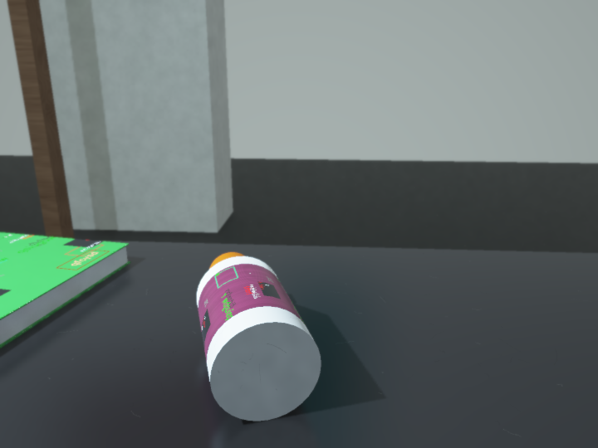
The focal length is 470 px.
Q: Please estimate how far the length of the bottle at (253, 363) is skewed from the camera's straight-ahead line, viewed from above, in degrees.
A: 16
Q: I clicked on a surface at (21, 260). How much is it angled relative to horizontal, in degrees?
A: 0
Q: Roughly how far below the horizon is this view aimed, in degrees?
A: 17
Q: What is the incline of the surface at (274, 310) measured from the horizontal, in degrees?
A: 15
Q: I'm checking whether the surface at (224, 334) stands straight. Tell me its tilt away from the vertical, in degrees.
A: 46
